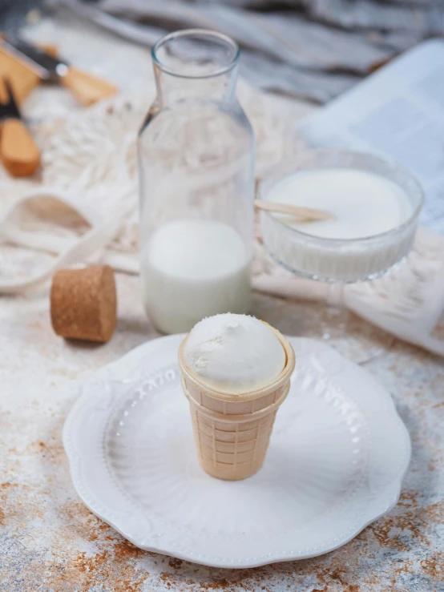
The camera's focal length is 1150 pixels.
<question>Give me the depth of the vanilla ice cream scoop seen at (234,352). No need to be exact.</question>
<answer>58 centimetres</answer>
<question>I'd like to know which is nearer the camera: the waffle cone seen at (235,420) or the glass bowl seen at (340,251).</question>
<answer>the waffle cone</answer>
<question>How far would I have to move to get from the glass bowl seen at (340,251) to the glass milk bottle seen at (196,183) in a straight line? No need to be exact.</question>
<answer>13 centimetres</answer>
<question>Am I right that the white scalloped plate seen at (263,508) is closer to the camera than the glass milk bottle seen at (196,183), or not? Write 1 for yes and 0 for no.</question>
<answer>1</answer>
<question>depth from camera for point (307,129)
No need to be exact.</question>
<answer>94 centimetres</answer>
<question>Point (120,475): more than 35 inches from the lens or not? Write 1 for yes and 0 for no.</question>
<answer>0</answer>
